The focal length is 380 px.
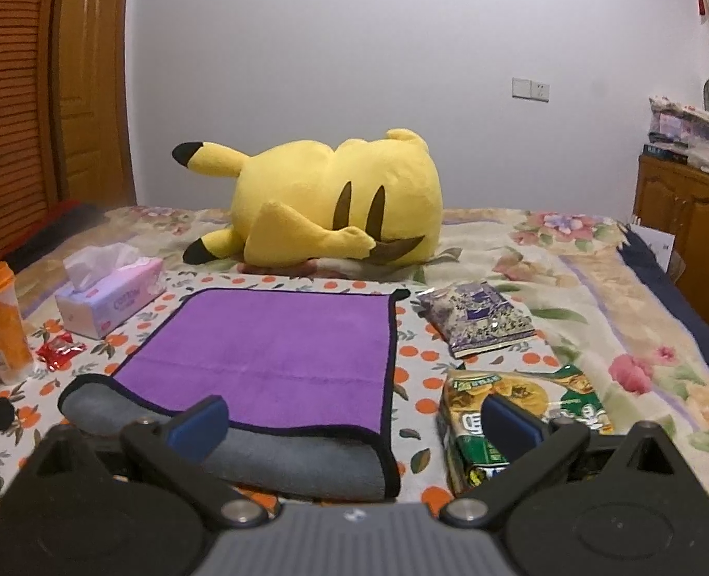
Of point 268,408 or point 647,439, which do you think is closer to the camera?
point 647,439

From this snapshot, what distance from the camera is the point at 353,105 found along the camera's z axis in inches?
60.89

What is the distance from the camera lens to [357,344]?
41.9 centimetres

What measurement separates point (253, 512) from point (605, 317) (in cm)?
60.3

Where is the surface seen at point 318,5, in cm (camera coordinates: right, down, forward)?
(-16.0, -125.9, 136.4)

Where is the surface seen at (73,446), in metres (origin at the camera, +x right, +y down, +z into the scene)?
(-0.063, 0.034, 0.064)

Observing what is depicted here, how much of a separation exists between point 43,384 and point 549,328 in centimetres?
64.0

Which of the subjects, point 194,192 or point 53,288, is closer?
point 53,288

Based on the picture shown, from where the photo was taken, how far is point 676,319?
0.489m

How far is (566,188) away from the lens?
1528 mm

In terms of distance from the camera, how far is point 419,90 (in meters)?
1.478

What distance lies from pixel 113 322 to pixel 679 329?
853 millimetres

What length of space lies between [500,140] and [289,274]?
4.262 ft

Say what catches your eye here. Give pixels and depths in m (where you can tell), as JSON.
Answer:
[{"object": "wooden cabinet", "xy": [708, 237]}, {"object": "purple packet", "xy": [477, 318], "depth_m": 0.426}]

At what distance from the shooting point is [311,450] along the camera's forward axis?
0.257 metres

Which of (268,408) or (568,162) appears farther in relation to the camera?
(568,162)

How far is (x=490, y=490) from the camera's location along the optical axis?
0.059 meters

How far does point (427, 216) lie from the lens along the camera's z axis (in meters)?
0.622
